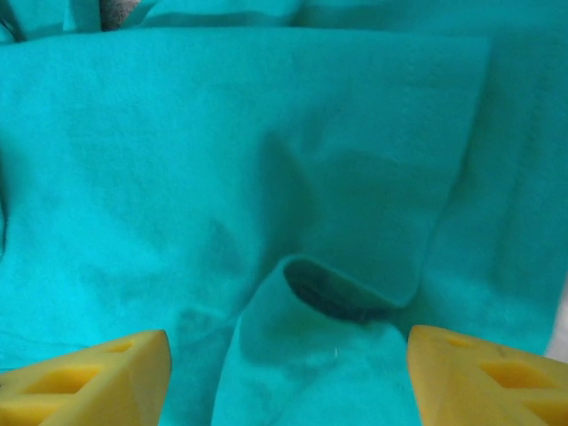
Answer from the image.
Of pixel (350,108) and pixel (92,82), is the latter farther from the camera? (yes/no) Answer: yes
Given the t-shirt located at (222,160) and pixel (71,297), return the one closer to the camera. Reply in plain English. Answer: The t-shirt located at (222,160) is the nearer one.
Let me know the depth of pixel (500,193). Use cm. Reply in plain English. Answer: That's 10.5 centimetres.
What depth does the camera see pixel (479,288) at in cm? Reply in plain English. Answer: About 11.1 centimetres from the camera.
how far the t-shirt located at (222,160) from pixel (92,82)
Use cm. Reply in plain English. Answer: It comes to 6.0 centimetres.
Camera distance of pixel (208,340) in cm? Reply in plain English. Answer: About 14.4 centimetres.
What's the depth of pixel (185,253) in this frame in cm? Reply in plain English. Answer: 14.1 centimetres, roughly.
